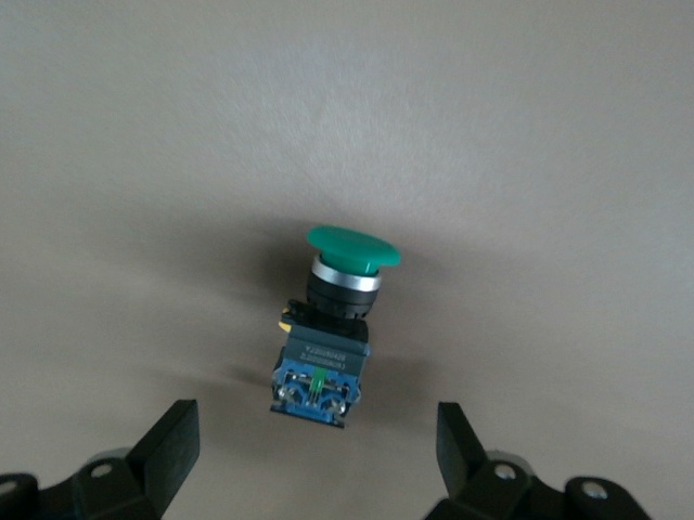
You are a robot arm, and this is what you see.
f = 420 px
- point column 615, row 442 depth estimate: 0.208 m
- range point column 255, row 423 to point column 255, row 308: 0.058 m
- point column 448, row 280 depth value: 0.193 m
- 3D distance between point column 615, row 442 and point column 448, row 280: 0.121 m
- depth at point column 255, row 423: 0.203 m
